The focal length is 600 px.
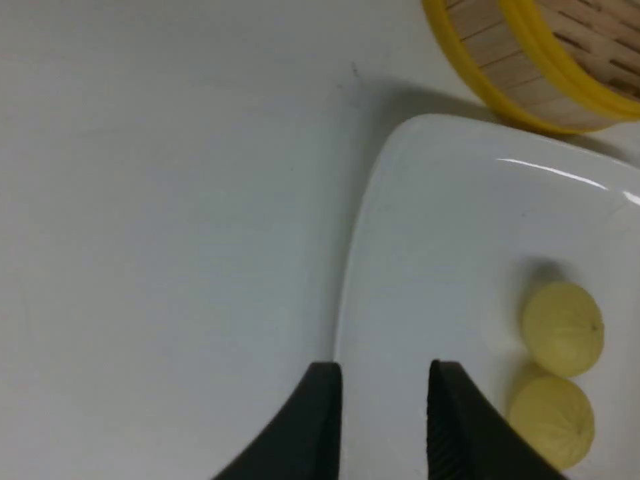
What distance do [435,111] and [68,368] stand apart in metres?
0.23

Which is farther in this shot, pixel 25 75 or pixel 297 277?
pixel 297 277

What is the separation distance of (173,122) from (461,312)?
19.1cm

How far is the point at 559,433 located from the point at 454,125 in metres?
0.19

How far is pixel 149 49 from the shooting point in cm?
27.6

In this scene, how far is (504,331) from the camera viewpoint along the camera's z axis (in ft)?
1.19

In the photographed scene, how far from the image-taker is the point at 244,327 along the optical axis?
0.30 meters

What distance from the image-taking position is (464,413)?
0.301 ft

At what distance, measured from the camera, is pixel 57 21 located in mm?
261

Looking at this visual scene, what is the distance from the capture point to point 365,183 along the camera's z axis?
0.32 metres

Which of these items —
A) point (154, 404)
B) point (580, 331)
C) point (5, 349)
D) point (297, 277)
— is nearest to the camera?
point (5, 349)

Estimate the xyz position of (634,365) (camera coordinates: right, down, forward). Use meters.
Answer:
(0.220, 0.088, 0.408)

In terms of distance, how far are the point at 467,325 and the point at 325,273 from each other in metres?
0.10

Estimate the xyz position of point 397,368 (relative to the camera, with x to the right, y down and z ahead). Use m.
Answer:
(0.043, 0.072, 0.332)

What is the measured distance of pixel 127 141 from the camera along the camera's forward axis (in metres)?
0.27

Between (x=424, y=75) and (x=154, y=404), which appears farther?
(x=424, y=75)

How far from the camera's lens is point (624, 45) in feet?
1.24

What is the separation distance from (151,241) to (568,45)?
0.26 meters

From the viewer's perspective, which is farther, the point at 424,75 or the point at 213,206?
the point at 424,75

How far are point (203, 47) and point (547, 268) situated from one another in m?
0.24

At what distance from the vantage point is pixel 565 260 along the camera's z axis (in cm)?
38.3

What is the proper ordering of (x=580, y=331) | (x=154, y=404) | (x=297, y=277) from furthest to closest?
(x=580, y=331)
(x=297, y=277)
(x=154, y=404)

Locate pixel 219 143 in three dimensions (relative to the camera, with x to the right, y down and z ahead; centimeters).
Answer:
(-4.7, -4.6, 29.1)
